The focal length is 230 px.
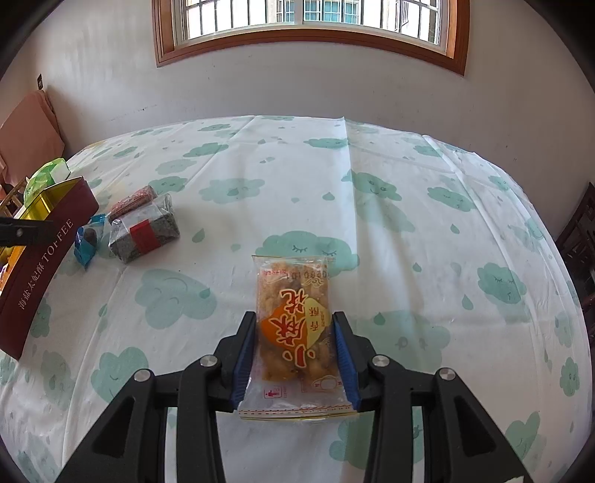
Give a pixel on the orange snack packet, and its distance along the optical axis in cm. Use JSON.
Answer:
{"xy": [292, 316], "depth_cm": 10.9}

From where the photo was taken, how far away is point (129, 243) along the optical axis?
0.148 meters

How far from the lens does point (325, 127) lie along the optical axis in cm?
34.8

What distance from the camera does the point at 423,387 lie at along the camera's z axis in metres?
0.061

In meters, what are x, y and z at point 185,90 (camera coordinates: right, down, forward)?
(-0.569, -0.886, 0.878)

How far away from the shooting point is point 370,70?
697 millimetres

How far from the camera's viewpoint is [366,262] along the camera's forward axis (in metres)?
0.158

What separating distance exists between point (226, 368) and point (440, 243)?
189 millimetres

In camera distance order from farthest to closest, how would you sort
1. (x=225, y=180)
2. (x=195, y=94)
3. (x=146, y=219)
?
(x=195, y=94) → (x=225, y=180) → (x=146, y=219)

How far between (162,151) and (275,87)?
81.4 centimetres

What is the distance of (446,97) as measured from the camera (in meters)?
0.671

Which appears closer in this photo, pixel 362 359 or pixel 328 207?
pixel 362 359

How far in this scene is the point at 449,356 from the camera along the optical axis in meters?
0.109

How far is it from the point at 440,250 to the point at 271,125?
336 millimetres

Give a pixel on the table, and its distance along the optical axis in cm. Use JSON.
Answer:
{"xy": [428, 223], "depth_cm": 18.7}

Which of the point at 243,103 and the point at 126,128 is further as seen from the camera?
the point at 126,128

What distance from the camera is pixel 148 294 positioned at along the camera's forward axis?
13.9 cm

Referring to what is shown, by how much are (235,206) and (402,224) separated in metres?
0.151

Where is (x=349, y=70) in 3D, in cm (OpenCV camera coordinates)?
(24.2, -80.5, 72.1)
